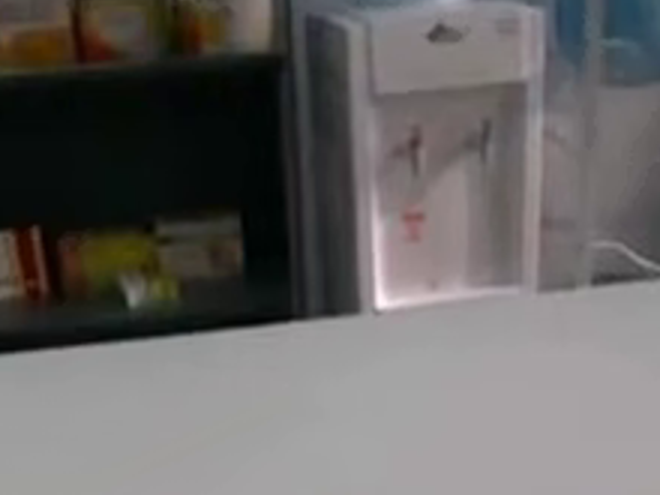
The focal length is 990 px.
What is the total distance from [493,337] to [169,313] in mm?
1102

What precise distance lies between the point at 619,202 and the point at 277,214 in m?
0.685

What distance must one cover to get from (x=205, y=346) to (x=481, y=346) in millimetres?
147

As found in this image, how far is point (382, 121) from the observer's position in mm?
1471

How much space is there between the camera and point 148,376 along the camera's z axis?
49.4cm

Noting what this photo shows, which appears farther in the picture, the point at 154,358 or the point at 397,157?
the point at 397,157

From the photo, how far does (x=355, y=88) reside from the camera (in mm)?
1441

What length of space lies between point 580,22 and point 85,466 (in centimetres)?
137.7

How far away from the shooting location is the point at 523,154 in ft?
5.031

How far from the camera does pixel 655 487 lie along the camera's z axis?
368mm

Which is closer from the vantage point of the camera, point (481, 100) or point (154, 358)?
point (154, 358)

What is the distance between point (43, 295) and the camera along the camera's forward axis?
1697 millimetres

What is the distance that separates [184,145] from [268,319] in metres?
0.373

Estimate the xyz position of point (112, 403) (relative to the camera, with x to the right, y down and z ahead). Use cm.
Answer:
(-10.4, 7.5, 46.4)

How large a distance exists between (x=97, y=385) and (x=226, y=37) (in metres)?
1.115

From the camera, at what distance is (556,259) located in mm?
1939

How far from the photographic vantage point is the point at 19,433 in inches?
17.37

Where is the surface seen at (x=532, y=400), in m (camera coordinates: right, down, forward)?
(0.091, 0.069, 0.443)

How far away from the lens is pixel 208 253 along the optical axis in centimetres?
173.2

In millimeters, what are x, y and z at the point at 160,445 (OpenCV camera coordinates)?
(-74, 86, 421)
